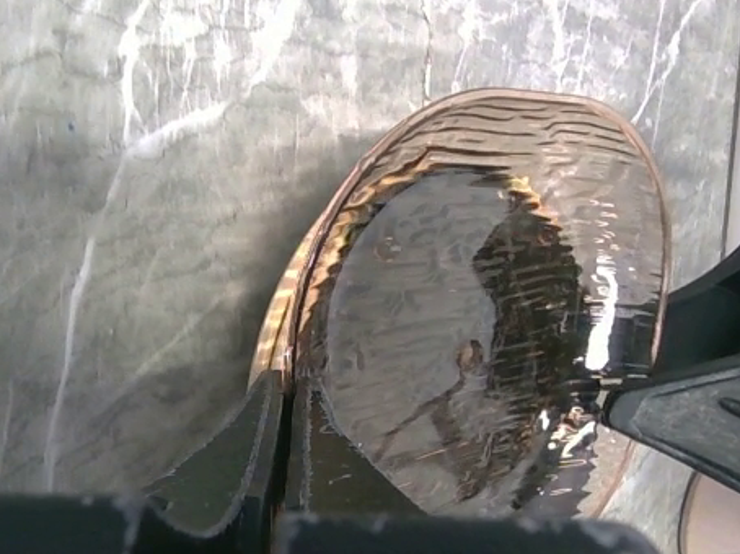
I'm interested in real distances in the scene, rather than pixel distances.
The Euclidean distance from point (215,163) to point (167,398) measures 60 millimeters.
The photo places point (215,163) at a depth of 160 millimeters.
Measured point to point, point (289,349) and point (237,197) are 48 millimeters apart.
In this image, the depth of point (167,398) is roughly 154 millimeters.
Along the camera's viewing axis, point (113,245) is 141 millimeters out.
